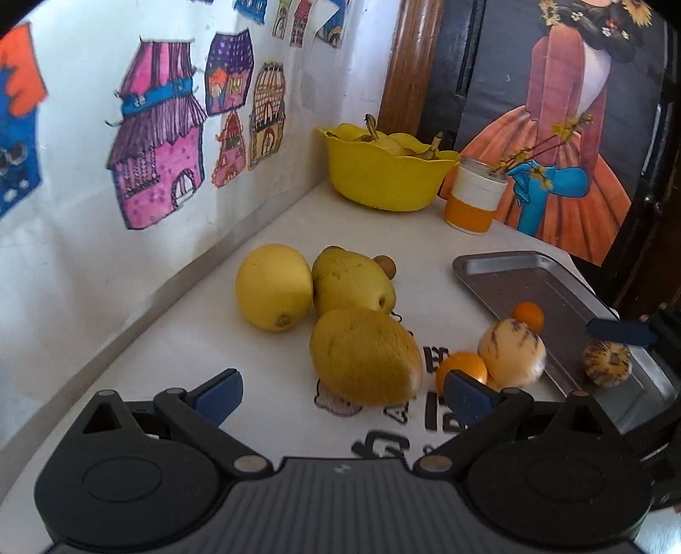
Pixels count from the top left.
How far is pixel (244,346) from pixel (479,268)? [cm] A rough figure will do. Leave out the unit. 27
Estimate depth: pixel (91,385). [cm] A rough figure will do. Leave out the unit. 13
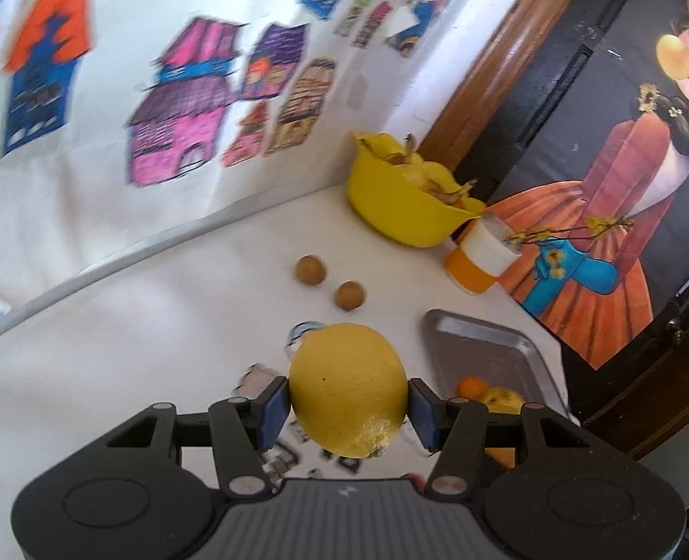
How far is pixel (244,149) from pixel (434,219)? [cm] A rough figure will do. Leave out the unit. 25
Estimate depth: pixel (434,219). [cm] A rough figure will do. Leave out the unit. 42
